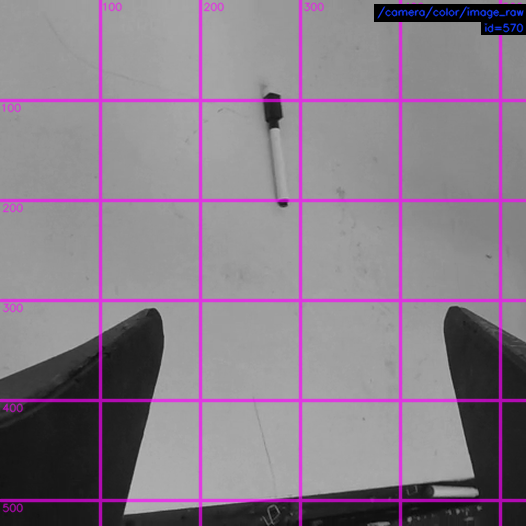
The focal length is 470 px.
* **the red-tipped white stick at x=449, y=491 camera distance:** 45.9 centimetres
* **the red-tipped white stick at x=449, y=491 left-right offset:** 13.7 centimetres right
